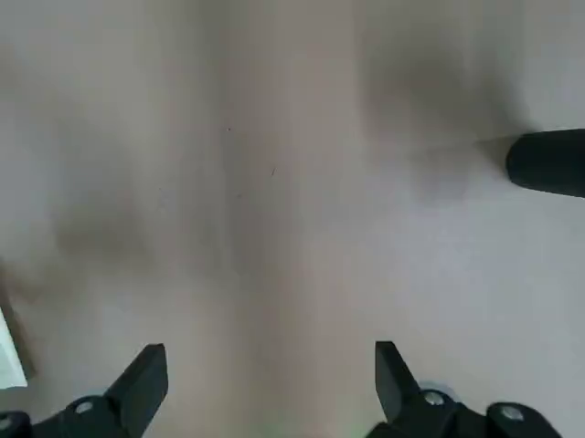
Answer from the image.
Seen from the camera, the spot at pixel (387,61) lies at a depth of 22.6 inches.
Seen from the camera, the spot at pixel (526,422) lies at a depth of 3.4 inches.
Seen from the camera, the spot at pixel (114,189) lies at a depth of 23.4 inches.
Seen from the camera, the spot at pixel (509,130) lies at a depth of 23.8 inches.
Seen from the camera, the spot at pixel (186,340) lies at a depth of 25.6 inches.
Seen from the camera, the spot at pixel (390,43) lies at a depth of 22.4 inches.
